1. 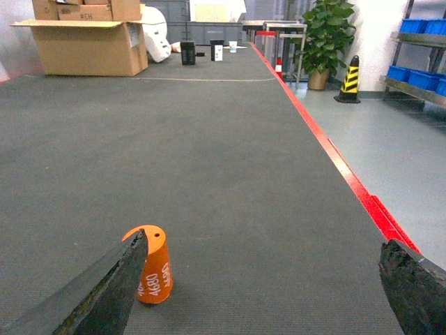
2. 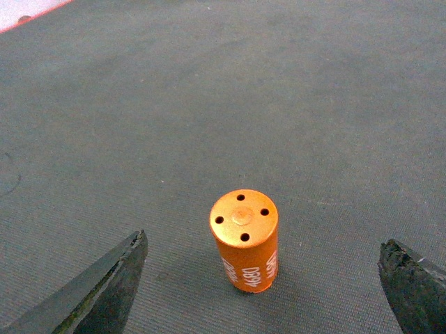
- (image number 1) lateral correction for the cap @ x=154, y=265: left
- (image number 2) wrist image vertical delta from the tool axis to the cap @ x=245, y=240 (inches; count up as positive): -2.2
